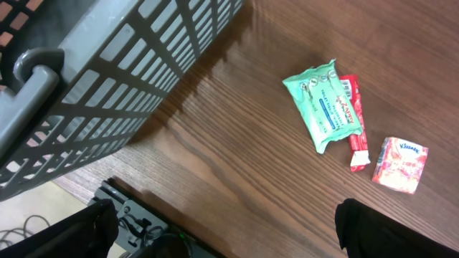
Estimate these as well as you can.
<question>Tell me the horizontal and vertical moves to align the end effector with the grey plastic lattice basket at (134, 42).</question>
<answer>It needs 6.5 centimetres left and 5.6 centimetres up.</answer>
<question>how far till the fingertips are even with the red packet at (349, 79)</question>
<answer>Estimated 29.6 centimetres.</answer>
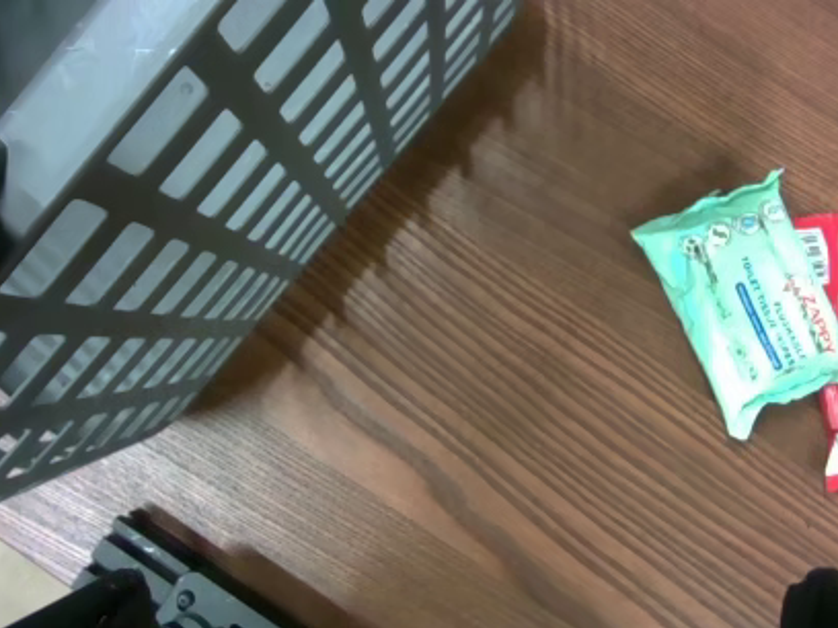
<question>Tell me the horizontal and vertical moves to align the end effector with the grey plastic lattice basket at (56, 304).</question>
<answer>It needs 10.1 centimetres left and 1.7 centimetres up.</answer>
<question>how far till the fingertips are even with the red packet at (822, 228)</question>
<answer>Estimated 29.6 centimetres.</answer>
